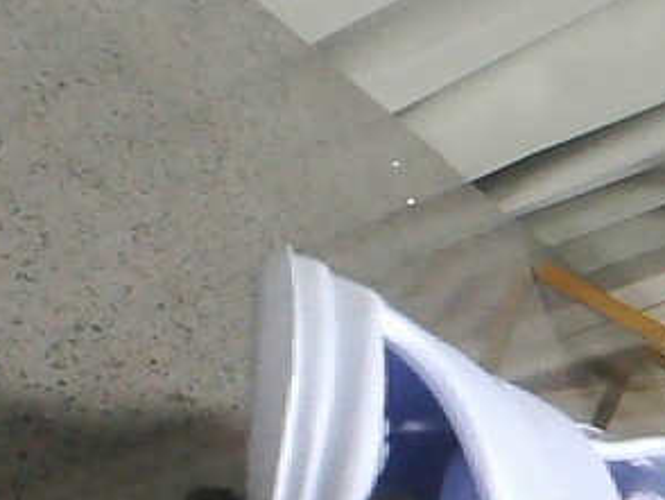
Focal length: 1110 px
What depth does the camera see the spot at [57, 324] at (centimetres)?
34.7 centimeters.
Guess how far the spot at [419, 394] is from the lens. (Unit: centimetres)
16.8 centimeters.
From this vantage point, how far off is the spot at [136, 243] (centimetres)?
40.9 centimeters.
For the spot at [304, 378] and the spot at [216, 410], whose distance to the camera is larger?
The spot at [216, 410].
Is the camera more than 90 centimeters away from the spot at [392, 238]? Answer yes or no.
No.
Need depth of the spot at [175, 220] from the camera. (Unit: centimetres)
44.3 centimeters.
